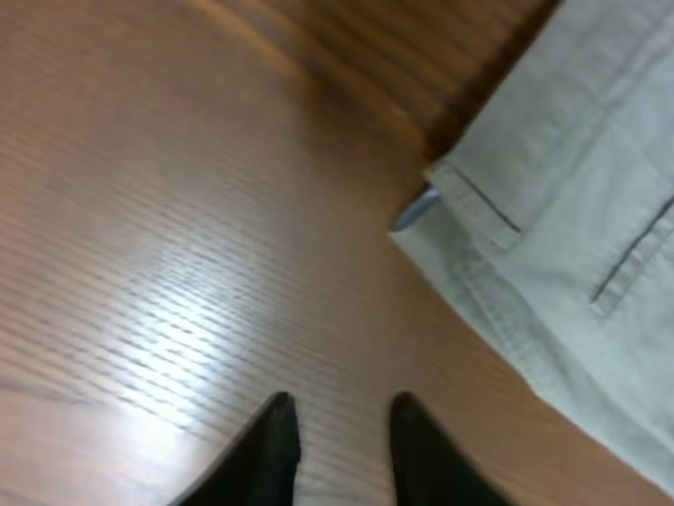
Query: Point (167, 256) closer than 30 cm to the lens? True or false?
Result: true
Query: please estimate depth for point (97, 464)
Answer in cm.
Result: 23.1 cm, roughly.
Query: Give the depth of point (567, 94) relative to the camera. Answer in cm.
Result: Point (567, 94) sits about 21.3 cm away.
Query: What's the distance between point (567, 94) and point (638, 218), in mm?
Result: Looks like 74 mm.
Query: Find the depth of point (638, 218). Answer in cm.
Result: I'd estimate 22.9 cm.
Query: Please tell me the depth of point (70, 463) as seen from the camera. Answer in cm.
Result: I'd say 22.9 cm.
